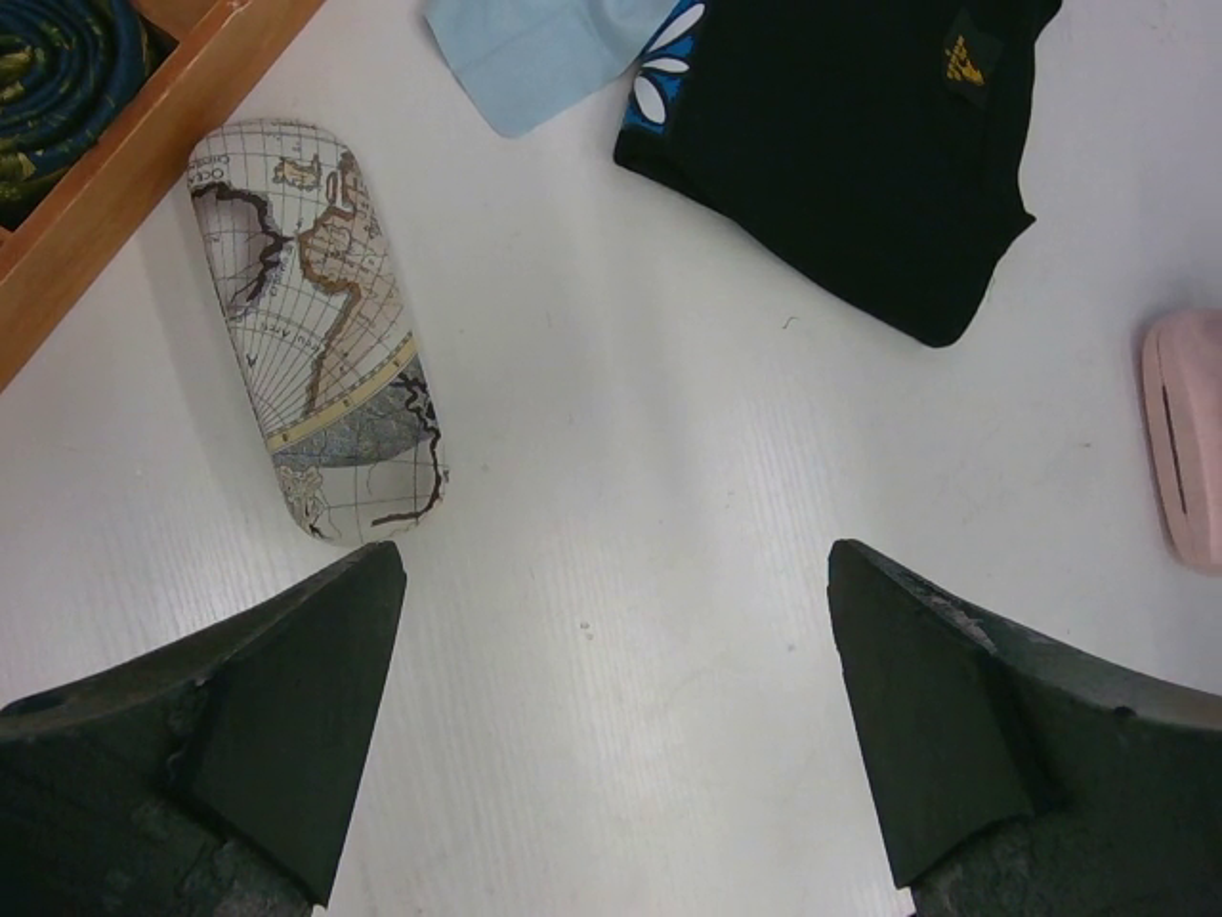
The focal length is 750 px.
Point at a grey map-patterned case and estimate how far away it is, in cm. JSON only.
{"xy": [298, 258], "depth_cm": 25.7}
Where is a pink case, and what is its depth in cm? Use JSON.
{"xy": [1180, 352], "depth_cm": 43.6}
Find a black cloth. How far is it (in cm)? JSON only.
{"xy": [850, 128], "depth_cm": 36.2}
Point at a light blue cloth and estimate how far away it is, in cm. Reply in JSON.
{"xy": [527, 58], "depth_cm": 32.8}
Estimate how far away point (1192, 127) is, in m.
0.482
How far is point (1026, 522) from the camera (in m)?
0.413
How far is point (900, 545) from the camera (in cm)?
38.3
